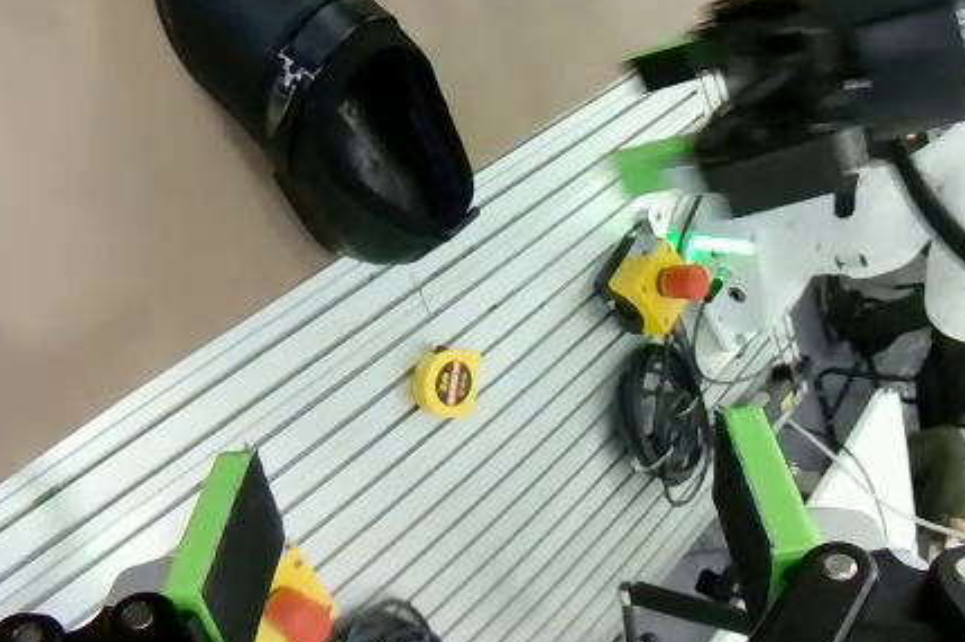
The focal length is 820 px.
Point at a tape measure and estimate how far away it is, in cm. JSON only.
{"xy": [445, 375], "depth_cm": 68.9}
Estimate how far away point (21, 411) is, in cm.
35.6
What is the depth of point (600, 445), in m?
0.852
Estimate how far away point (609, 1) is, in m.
0.654
